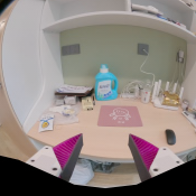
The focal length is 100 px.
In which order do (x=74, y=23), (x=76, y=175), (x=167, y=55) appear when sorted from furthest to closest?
(x=76, y=175) > (x=167, y=55) > (x=74, y=23)

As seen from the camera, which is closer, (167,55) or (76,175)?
(167,55)

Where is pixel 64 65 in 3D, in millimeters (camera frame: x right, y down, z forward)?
(-312, -297, 830)

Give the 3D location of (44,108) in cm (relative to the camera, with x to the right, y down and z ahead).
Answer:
(-40.1, 7.2, 64.7)

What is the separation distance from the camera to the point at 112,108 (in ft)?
2.234

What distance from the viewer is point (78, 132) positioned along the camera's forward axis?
19.35 inches

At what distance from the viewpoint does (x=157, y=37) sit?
56.2 cm

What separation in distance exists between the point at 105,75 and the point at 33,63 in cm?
51.4

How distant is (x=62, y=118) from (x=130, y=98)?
0.548 meters

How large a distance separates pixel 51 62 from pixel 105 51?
1.451 ft

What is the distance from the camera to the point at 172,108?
0.584m

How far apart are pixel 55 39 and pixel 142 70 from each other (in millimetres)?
772

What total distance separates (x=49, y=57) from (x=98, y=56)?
1.270 ft

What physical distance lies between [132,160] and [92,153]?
0.595ft

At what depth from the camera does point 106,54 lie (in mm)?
723

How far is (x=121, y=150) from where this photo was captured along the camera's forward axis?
1.249 feet

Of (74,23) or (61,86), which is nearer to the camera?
(74,23)

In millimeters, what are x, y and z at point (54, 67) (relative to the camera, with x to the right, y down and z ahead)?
(-365, -249, 729)

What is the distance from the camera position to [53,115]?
0.592 m

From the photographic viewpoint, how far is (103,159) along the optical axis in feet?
1.226

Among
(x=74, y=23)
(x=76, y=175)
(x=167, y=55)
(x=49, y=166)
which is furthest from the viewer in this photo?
(x=76, y=175)

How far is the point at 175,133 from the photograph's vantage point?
1.312 feet
